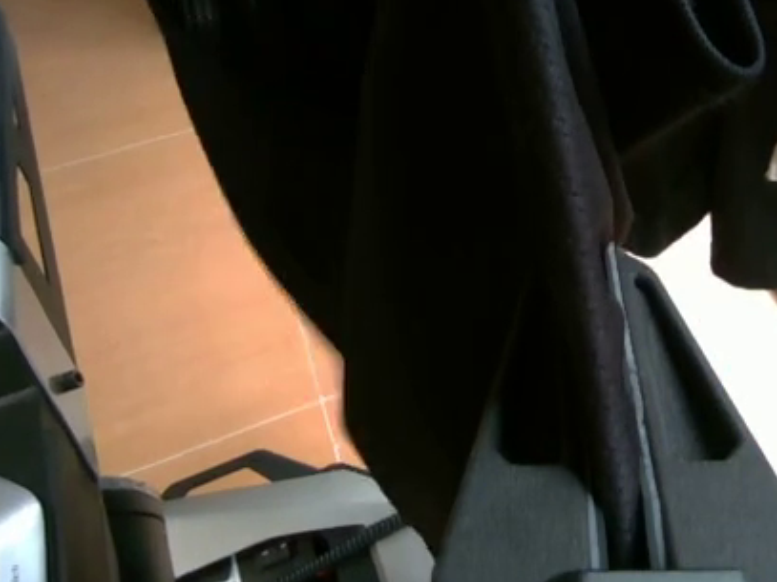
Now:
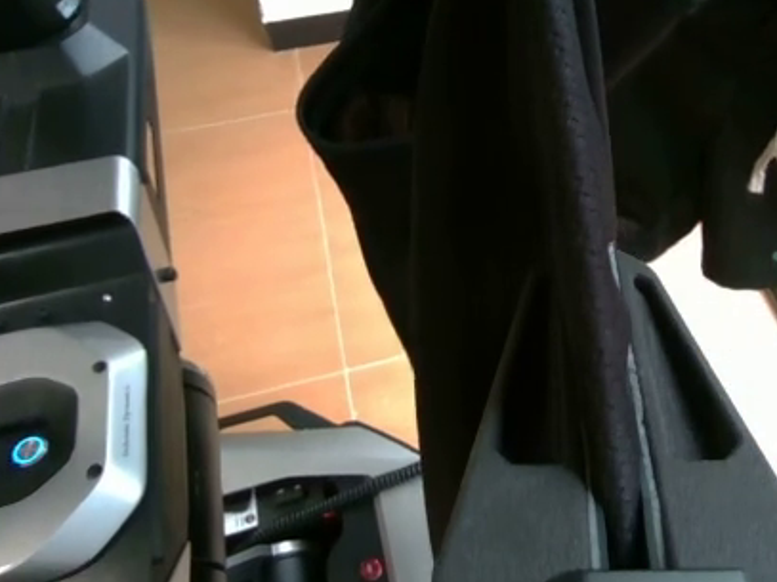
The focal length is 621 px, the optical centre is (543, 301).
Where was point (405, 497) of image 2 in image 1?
[404, 546]
